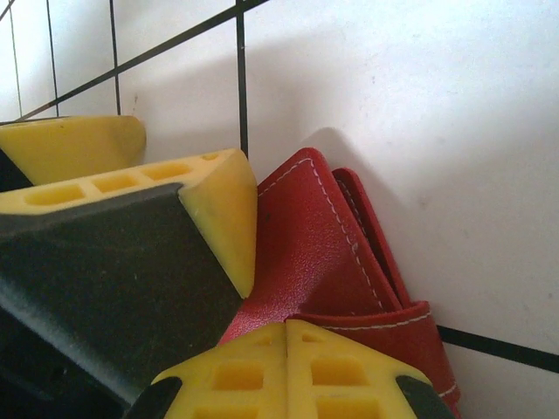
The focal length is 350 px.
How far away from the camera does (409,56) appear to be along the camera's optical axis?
85 mm

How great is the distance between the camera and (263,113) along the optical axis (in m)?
0.119

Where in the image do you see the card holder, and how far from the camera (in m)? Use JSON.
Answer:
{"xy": [323, 253], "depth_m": 0.095}

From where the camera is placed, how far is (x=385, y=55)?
0.089 m

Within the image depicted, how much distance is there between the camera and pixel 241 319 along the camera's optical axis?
0.390ft

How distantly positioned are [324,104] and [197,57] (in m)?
0.068

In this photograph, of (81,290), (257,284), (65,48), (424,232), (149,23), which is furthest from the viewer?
(65,48)

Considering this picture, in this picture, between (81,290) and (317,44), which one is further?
(317,44)

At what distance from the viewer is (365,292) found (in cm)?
8.9

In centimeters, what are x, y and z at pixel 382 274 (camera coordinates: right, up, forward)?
(2.6, -1.6, 8.7)

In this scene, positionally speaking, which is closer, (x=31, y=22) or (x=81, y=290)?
(x=81, y=290)

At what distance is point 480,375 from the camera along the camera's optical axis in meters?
0.081

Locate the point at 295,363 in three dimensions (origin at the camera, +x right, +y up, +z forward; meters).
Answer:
(0.003, -0.029, 0.067)

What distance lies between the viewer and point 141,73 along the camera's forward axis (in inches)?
6.70

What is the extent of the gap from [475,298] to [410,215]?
0.080 ft

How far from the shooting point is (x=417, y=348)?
3.16 inches

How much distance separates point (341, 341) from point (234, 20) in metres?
0.113

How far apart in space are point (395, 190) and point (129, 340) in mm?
72
